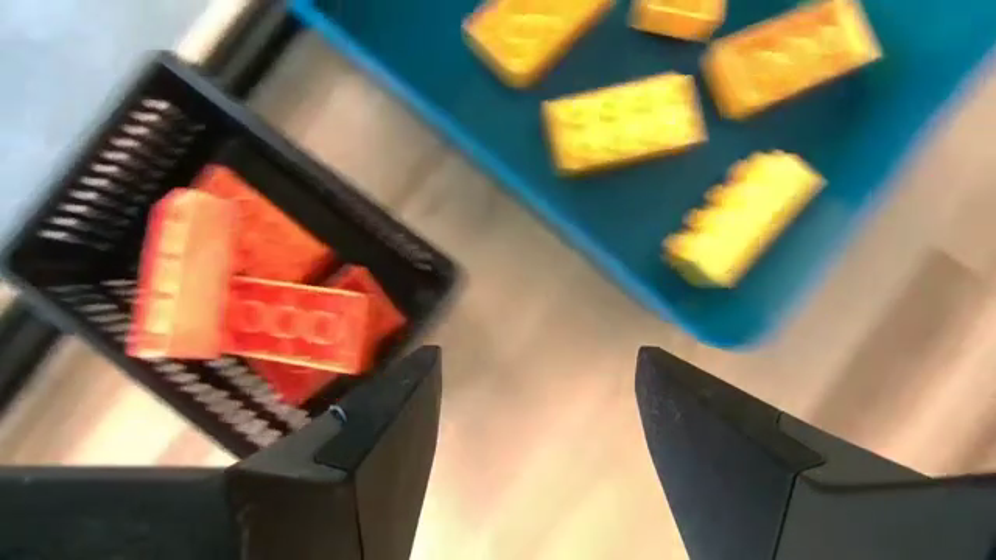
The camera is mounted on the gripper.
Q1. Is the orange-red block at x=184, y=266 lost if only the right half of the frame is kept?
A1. Yes.

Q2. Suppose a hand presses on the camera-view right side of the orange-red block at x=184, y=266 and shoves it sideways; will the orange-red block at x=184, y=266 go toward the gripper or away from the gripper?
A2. Away from the gripper.

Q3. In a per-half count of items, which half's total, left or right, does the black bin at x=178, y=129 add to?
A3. Left.

